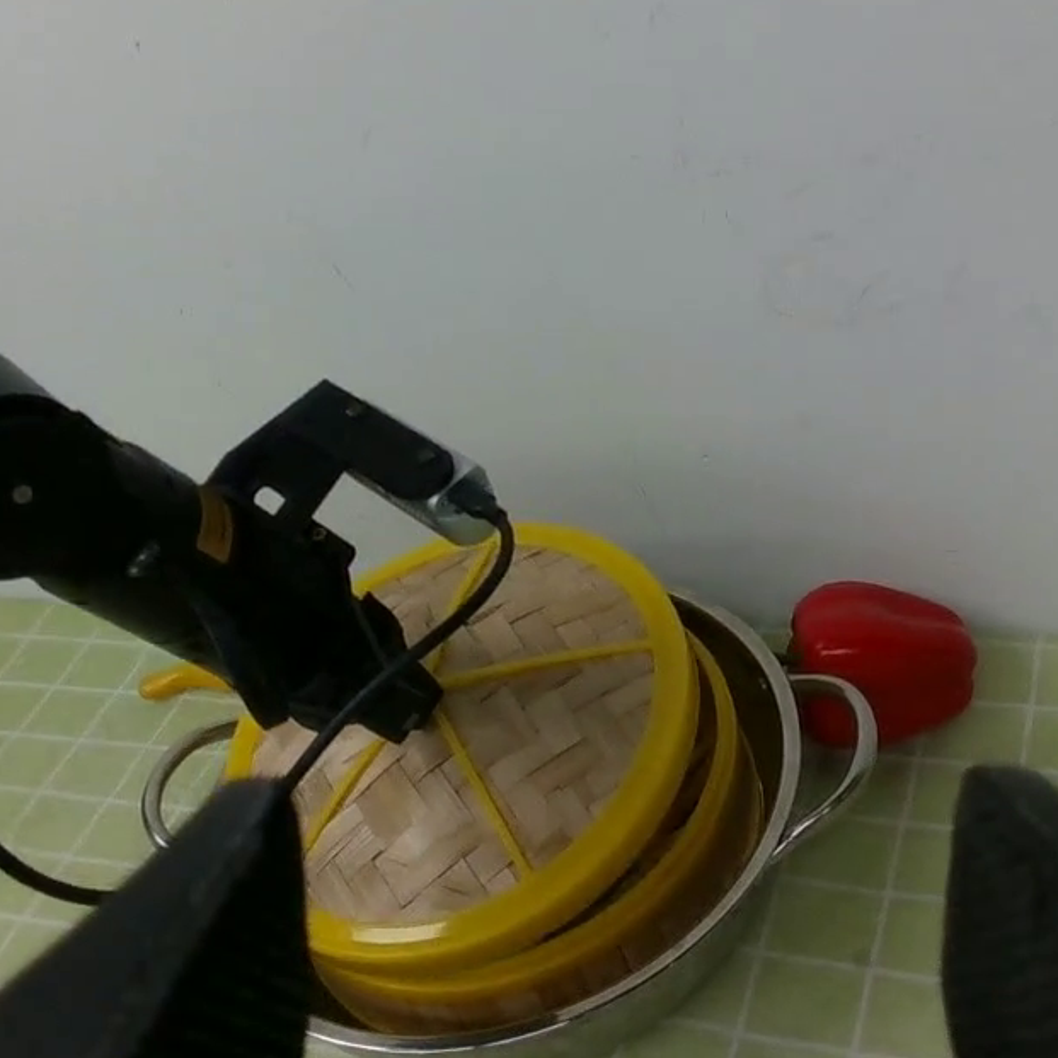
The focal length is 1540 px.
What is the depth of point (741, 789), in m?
0.656
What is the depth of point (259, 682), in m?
0.536
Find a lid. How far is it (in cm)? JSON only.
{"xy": [477, 827], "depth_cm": 63.7}
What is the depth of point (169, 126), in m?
0.742
